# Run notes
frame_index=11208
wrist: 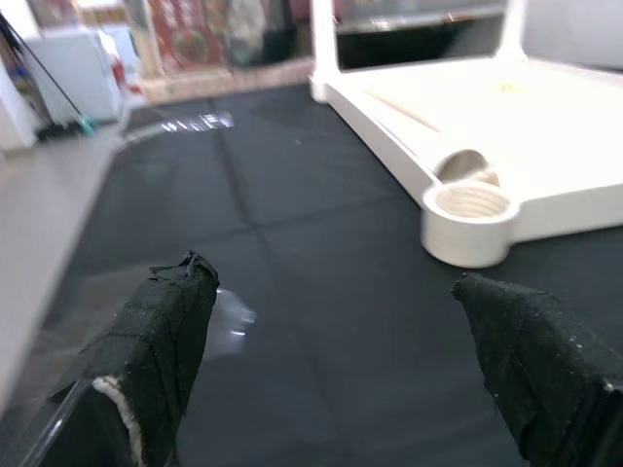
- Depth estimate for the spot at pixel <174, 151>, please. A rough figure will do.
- Looks like 491mm.
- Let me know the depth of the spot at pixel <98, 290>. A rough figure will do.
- Its depth is about 256mm.
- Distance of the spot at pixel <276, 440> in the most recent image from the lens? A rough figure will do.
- The camera is 158mm from the spot at pixel <276, 440> in the most recent image.
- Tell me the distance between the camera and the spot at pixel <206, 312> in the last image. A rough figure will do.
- About 93mm.
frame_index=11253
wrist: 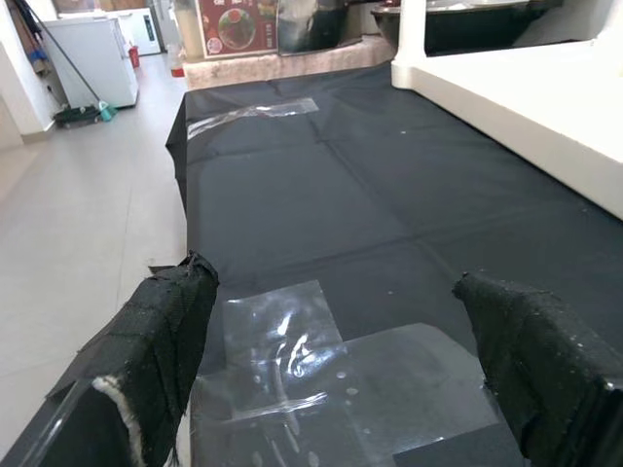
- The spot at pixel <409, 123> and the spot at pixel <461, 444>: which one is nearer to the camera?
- It looks like the spot at pixel <461, 444> is nearer.
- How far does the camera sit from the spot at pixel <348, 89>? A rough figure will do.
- Depth: 584mm.
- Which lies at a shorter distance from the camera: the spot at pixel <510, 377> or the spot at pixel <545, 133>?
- The spot at pixel <510, 377>, it seems.
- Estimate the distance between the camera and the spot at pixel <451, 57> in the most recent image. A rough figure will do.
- 555mm or so.
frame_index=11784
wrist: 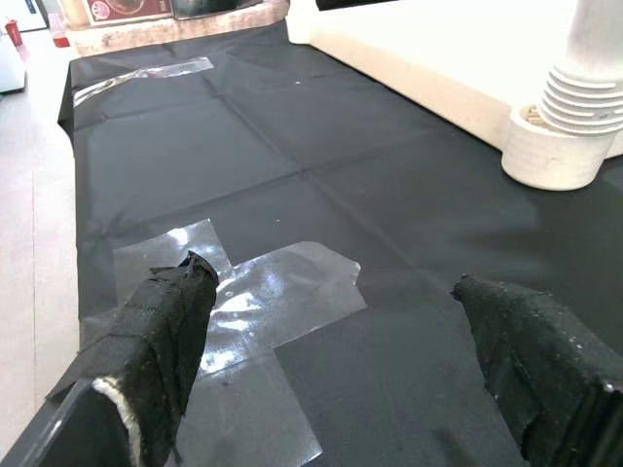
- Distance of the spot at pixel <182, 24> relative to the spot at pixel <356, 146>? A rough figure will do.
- I get 803mm.
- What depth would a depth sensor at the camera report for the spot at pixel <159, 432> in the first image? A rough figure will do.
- Somewhere near 70mm.
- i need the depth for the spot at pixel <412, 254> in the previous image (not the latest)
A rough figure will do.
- The spot at pixel <412, 254> in the previous image (not the latest) sits about 253mm away.
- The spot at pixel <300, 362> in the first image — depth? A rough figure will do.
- About 192mm.
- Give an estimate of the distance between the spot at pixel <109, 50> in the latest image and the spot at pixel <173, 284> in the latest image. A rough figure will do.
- It's about 981mm.
